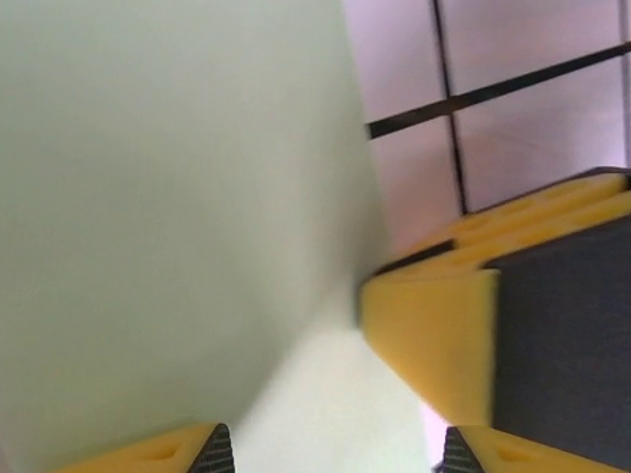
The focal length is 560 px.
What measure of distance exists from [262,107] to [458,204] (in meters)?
0.066

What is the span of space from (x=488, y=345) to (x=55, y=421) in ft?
0.249

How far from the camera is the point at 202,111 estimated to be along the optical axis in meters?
0.105

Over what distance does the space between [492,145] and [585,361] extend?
0.267 feet

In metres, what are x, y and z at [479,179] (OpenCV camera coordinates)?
(0.047, -0.016, 0.157)

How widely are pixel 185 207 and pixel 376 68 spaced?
5.7 cm

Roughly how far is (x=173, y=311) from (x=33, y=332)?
24 mm

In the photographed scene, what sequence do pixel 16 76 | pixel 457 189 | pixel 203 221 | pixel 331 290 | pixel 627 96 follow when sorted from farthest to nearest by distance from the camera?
1. pixel 627 96
2. pixel 457 189
3. pixel 331 290
4. pixel 203 221
5. pixel 16 76

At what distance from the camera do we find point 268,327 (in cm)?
11.9

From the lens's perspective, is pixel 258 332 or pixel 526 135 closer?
pixel 258 332

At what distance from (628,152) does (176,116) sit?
0.183 meters

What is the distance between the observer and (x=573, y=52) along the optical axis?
7.07 inches

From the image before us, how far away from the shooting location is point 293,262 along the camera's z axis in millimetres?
121

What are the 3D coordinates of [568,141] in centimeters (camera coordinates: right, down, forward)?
(8.4, -3.2, 18.3)

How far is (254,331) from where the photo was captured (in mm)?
116

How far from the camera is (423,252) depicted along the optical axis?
0.133 m

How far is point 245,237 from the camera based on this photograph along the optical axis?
0.113 meters

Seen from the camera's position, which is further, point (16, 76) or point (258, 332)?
point (258, 332)

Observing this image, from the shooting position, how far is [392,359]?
0.394 ft

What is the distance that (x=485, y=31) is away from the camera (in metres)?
0.152

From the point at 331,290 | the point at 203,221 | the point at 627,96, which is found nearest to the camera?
the point at 203,221

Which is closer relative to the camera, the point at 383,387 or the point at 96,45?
the point at 96,45

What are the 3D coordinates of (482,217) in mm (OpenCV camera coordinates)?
(43, -5, 142)
